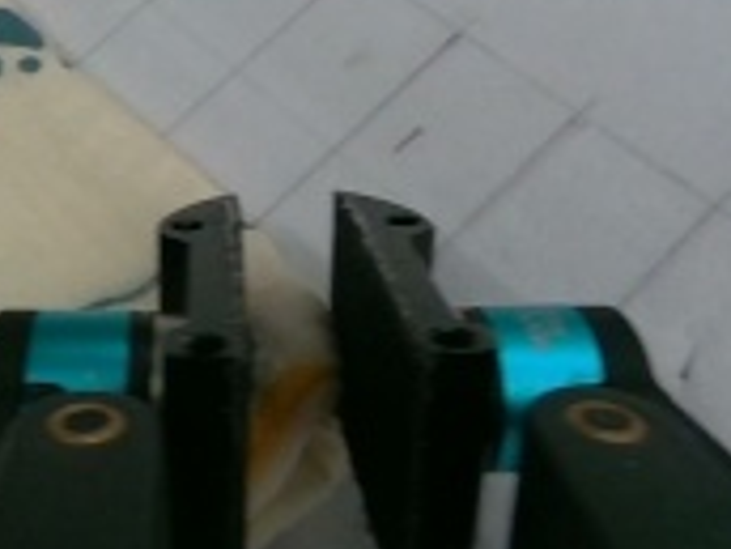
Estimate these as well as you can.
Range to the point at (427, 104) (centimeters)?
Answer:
Estimated at 12.4 cm.
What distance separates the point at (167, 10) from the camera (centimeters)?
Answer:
Approximately 13.3 cm.
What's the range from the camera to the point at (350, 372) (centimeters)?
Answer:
Approximately 9.0 cm.
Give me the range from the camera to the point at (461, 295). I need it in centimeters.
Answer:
Maybe 11.4 cm.
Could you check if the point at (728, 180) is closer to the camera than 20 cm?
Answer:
yes
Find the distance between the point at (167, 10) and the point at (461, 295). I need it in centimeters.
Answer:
My estimate is 6.1 cm.
